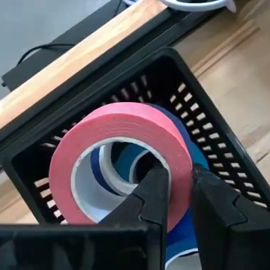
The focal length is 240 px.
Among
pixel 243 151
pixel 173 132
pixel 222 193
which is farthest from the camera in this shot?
pixel 243 151

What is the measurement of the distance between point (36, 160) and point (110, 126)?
0.228 feet

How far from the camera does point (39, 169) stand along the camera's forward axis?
146 mm

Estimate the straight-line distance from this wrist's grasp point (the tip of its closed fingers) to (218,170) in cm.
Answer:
6.4

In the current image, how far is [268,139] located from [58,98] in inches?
6.04

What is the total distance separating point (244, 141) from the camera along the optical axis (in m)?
0.175

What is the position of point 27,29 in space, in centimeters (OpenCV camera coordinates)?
(-45.3, -44.6, 106.6)

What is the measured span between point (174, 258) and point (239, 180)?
2.30 inches

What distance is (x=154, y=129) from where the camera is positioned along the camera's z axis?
9.5 centimetres

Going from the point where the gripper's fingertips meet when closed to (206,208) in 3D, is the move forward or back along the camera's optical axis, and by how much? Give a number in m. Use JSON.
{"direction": "back", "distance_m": 0.032}

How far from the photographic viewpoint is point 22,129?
0.565 ft

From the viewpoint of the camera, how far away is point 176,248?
0.130 metres

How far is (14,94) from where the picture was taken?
19.1 centimetres

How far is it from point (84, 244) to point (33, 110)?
15.1cm

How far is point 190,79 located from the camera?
0.414ft

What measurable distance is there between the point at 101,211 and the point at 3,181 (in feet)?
0.397

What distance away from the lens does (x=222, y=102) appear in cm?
17.7

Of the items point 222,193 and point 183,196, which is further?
point 183,196

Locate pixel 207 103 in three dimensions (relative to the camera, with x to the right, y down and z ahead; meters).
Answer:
(0.038, -0.016, 0.125)

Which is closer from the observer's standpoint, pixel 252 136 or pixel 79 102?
pixel 79 102

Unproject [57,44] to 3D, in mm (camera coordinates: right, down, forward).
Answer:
(-160, -188, 521)

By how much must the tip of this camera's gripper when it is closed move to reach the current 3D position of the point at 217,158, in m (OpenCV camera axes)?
(0.033, -0.005, 0.042)

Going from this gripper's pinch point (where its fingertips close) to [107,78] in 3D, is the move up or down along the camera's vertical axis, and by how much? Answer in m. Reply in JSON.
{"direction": "up", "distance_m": 0.056}

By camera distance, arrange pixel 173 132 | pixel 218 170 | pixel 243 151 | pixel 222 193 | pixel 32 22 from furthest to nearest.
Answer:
pixel 32 22
pixel 218 170
pixel 243 151
pixel 173 132
pixel 222 193

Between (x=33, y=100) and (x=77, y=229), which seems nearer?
(x=77, y=229)

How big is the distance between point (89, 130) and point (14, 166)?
0.060m

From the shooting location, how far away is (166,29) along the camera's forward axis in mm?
163
